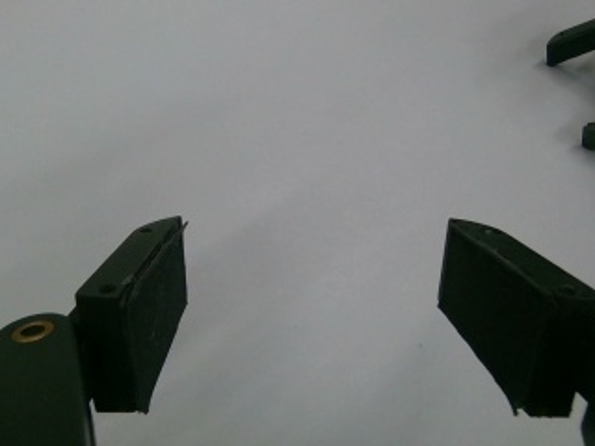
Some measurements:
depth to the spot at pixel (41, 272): 6 in.
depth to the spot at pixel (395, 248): 8 in.
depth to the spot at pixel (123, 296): 3 in.
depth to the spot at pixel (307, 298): 7 in.
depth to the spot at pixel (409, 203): 9 in.
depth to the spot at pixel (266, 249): 8 in.
